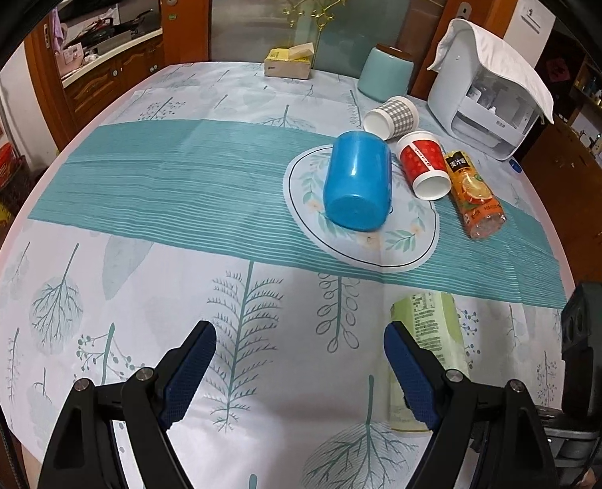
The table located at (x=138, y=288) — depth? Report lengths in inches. 7.2 inches
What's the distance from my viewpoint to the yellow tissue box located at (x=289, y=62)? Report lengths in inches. 17.3 inches
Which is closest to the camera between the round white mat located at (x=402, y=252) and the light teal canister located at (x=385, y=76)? The round white mat
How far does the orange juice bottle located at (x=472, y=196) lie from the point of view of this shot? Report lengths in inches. 10.3 inches
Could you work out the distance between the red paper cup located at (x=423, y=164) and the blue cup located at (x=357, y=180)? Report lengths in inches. 4.8 inches
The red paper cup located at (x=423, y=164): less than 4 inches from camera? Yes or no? No
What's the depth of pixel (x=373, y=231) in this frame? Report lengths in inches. 10.1 inches
